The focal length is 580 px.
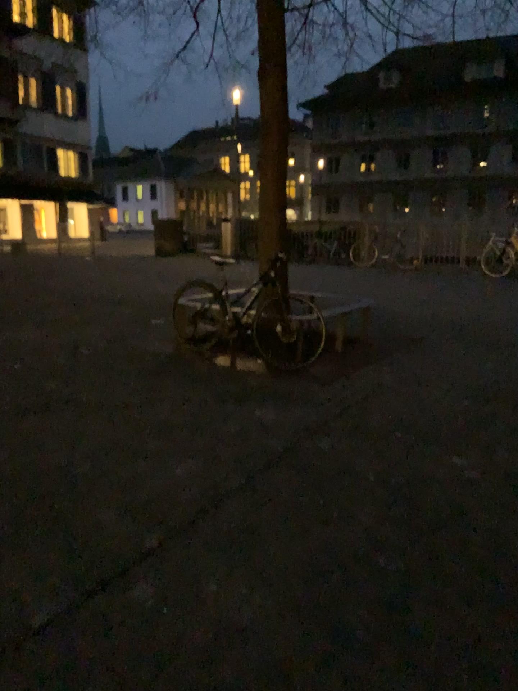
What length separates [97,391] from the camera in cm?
427

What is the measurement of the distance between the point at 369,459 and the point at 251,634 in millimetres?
1582

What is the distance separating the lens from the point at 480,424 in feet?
12.7

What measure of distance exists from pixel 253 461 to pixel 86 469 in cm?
88

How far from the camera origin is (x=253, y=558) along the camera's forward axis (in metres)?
2.25

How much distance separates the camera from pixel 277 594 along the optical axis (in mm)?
2033

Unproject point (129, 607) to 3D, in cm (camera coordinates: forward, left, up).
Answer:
(195, 43, -91)

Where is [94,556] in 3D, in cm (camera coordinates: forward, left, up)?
(223, 63, -84)

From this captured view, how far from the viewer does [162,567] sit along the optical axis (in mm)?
2174

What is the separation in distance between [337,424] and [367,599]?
1.82 metres

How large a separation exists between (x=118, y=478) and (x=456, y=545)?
5.30ft

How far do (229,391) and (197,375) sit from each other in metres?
0.49

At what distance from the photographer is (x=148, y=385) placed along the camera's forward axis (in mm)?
4441

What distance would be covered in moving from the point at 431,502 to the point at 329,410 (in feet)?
4.50

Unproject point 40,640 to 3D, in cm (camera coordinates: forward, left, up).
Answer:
(178, 67, -94)

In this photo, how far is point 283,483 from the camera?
2912 millimetres

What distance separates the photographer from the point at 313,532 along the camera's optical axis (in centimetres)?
245

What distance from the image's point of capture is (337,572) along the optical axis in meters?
2.17
